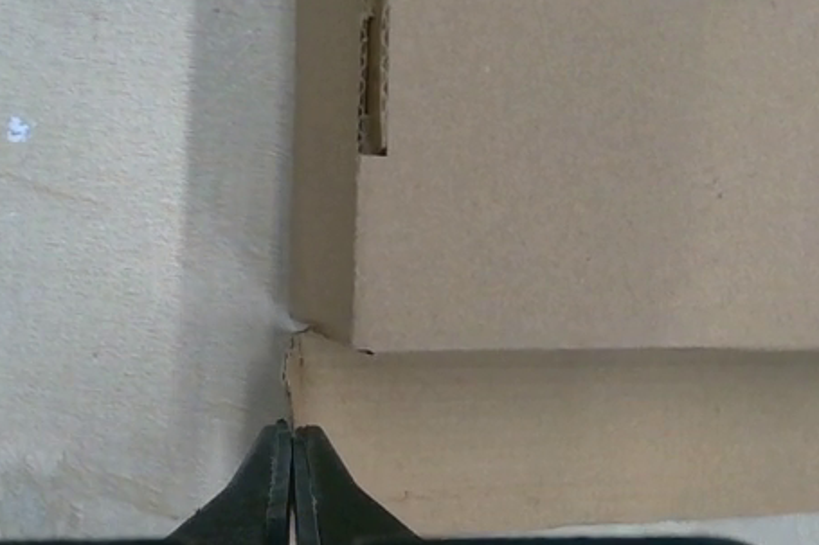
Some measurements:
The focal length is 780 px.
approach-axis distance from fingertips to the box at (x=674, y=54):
0.038 m
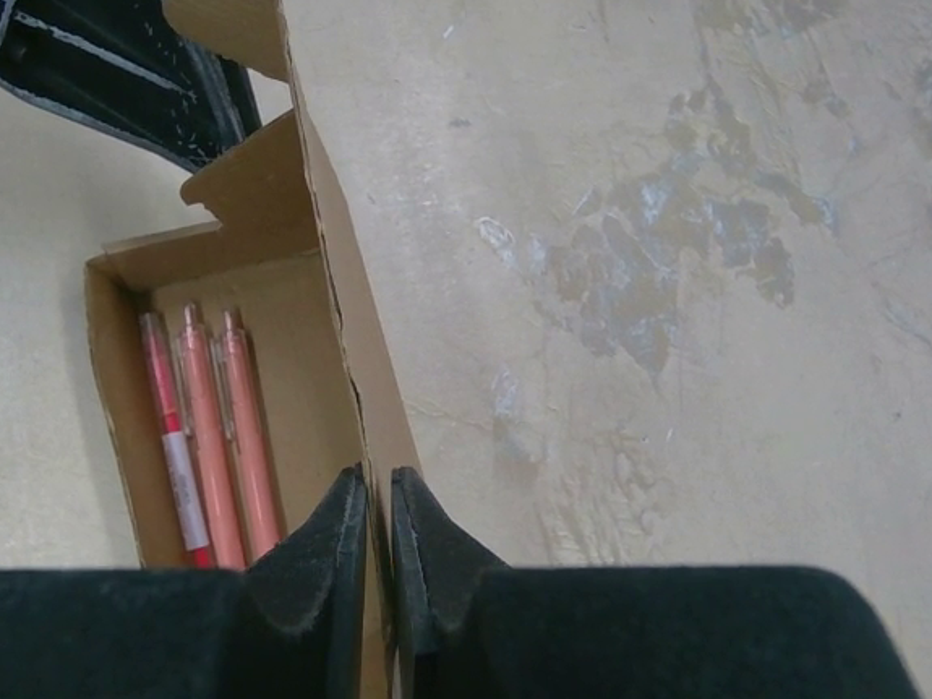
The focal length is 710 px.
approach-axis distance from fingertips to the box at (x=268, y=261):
0.165 m
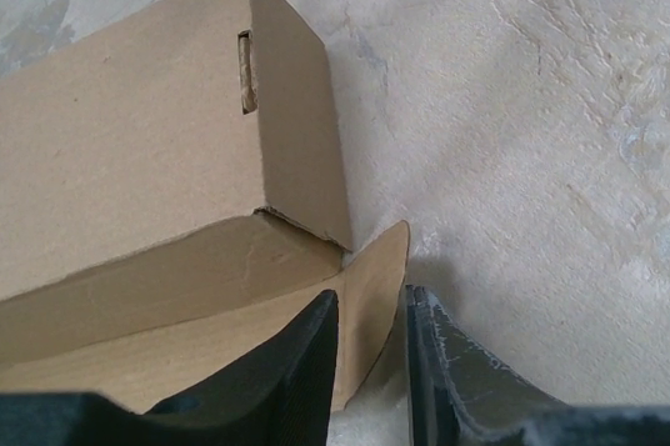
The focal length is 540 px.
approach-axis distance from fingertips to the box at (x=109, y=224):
0.019 m
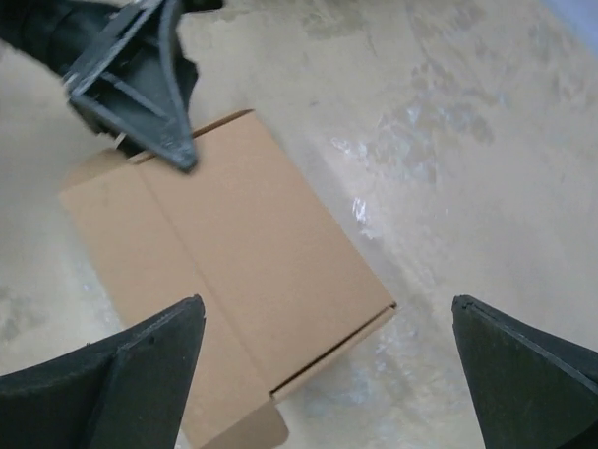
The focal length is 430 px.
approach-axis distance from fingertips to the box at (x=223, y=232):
0.112 m
